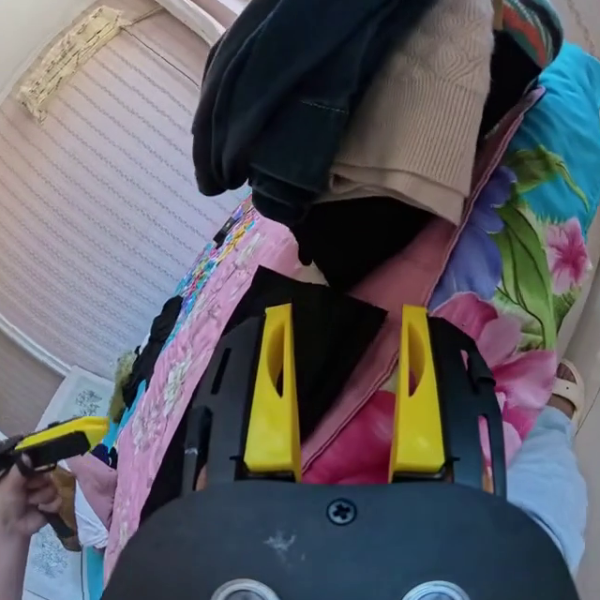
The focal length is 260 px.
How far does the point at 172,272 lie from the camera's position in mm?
2399

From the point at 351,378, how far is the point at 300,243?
187 mm

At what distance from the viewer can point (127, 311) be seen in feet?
7.75

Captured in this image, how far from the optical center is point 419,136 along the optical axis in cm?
16.6

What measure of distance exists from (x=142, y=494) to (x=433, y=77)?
0.92 m

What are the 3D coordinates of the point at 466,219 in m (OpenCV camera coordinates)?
(0.152, -0.077, 0.206)

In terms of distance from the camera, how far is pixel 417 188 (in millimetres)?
177

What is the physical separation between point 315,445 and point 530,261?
0.27m

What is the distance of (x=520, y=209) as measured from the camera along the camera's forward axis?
183mm

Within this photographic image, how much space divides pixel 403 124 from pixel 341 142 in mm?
63

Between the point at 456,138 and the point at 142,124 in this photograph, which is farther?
the point at 142,124

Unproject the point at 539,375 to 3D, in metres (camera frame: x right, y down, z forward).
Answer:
(0.208, 0.067, 0.161)

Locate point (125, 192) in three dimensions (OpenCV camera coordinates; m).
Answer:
(-1.583, -0.933, 1.990)

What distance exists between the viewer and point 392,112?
0.18 m

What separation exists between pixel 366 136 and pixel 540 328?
0.23 metres

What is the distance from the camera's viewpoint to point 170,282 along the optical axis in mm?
2423

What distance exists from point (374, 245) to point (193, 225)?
7.812ft

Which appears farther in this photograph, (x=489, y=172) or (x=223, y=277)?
(x=223, y=277)

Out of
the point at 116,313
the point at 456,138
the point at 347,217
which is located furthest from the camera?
the point at 116,313

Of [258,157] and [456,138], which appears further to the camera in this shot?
[258,157]

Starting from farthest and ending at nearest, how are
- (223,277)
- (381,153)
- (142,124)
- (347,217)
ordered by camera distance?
1. (142,124)
2. (223,277)
3. (347,217)
4. (381,153)

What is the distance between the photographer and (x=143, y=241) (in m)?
2.21

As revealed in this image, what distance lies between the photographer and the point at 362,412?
0.22m
